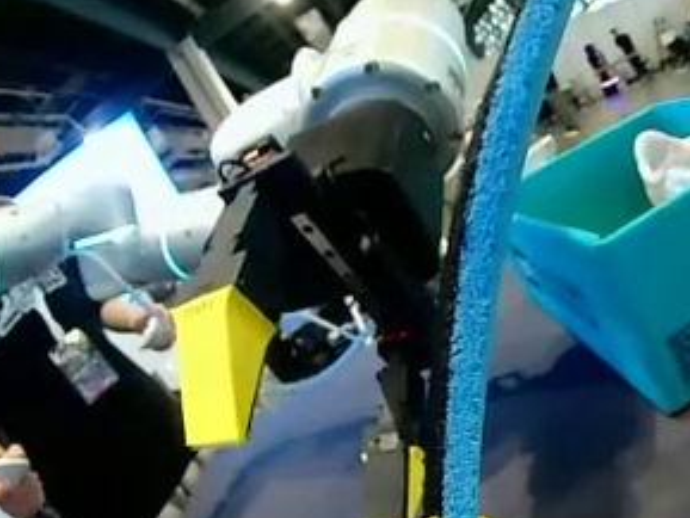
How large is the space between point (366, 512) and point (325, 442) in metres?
0.47

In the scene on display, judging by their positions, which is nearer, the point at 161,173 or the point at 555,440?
the point at 555,440

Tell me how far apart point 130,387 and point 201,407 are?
934 mm

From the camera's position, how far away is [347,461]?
54.3cm

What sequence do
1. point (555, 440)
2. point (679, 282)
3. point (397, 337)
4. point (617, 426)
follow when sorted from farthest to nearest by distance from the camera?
point (555, 440) > point (617, 426) > point (679, 282) > point (397, 337)

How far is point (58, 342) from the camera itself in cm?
85.1

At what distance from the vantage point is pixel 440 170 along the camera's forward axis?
268 mm

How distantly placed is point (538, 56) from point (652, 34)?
7.98 metres

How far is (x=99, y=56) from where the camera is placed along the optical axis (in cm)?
554.9

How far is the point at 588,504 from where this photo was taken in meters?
0.26

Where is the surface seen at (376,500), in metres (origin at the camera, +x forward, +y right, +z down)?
(0.183, 0.009, 0.095)

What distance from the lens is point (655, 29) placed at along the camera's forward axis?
5824mm

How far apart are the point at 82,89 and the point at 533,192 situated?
691.2cm

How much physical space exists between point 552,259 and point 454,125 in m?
0.16

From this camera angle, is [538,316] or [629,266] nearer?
[629,266]

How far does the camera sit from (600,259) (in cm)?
26.8

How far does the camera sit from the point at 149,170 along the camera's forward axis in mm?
1900

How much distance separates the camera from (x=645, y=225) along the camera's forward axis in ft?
0.84

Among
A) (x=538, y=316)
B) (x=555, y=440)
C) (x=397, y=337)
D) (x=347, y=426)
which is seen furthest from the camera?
(x=347, y=426)

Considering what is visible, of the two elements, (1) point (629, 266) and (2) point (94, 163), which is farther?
(2) point (94, 163)

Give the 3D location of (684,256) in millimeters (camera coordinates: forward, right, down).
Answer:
(259, 206, -8)

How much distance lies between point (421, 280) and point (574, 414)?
225mm

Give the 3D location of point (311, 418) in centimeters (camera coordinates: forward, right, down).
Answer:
(74.8, -5.7, 24.2)
